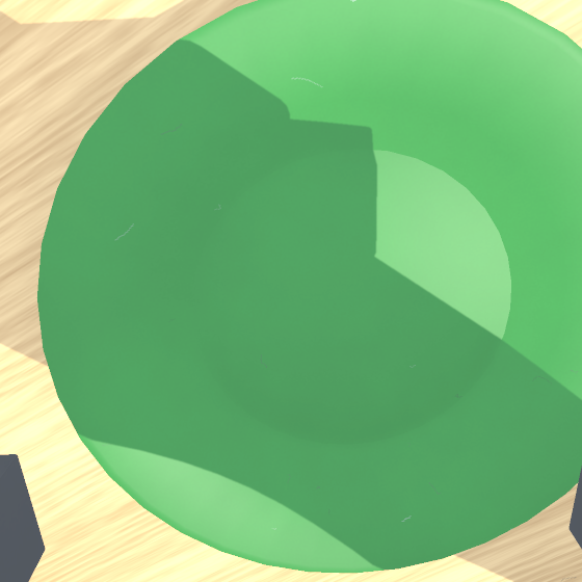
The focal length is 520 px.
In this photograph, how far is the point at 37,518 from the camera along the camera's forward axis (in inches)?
7.97

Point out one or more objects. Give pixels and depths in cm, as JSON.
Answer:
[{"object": "plate", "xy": [331, 281], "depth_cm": 16.5}]

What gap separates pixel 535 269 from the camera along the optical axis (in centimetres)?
16.2

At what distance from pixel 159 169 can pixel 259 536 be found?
0.419 feet

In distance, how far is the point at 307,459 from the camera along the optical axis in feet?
0.614

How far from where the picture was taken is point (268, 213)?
0.157m

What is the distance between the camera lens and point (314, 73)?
13.3cm

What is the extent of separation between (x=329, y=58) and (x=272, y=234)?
5.2cm

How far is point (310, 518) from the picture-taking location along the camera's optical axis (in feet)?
0.606

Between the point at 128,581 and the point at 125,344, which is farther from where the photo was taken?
the point at 128,581

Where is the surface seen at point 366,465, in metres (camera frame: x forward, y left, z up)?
(0.188, -0.027, -0.063)

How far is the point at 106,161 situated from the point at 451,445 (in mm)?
146

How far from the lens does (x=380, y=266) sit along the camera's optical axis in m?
0.164

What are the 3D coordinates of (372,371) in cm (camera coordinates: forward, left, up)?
(17.8, -2.8, -2.8)

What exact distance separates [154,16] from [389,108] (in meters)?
0.069

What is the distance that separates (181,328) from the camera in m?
0.168

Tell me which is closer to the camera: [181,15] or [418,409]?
[181,15]

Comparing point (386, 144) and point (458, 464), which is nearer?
point (386, 144)
